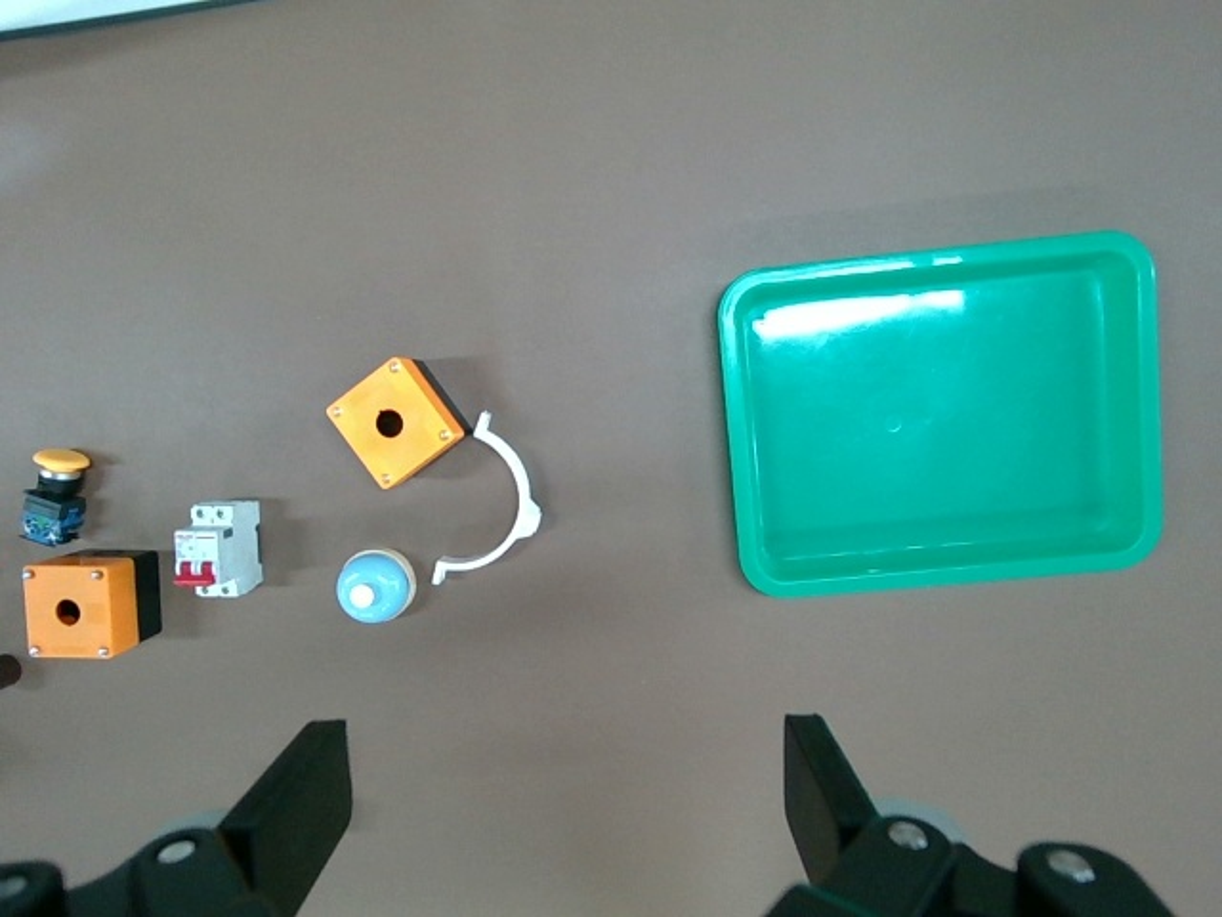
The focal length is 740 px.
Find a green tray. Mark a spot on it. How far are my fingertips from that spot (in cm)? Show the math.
Where the fingertips would meet: pixel (566, 730), depth ≈ 16.4 cm
Green tray: pixel (944, 411), depth ≈ 60.3 cm
Forward = object depth - fingertip depth = 60.3 - 16.4 = 43.9 cm
Right of the fingertips ≈ 28.0 cm
Down from the fingertips ≈ -10.1 cm
Straight-line distance = sqrt(forward^2 + right^2 + down^2) = sqrt(43.9^2 + 28.0^2 + (-10.1)^2) = 53.0 cm
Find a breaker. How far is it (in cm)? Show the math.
Pixel: (218, 558)
Edges: (218, 503), (218, 597)
Span in pixels = 597 - 503 = 94 px
Actual span ≈ 7.6 cm
Depth = focal length * actual span / span in pixels = 740 * 7.6 / 94 = 59.8 cm
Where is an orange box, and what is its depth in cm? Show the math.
Pixel: (90, 600)
Edges: (90, 550), (94, 657)
Span in pixels = sqrt((94 - 90)^2 + (657 - 550)^2) = 107 px
Actual span ≈ 9.1 cm
Depth = focal length * actual span / span in pixels = 740 * 9.1 / 107 = 62.9 cm
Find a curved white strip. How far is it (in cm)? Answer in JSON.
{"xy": [527, 520], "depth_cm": 61.5}
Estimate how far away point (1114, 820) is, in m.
0.630
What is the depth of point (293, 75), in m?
0.607
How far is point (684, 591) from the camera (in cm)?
63.2
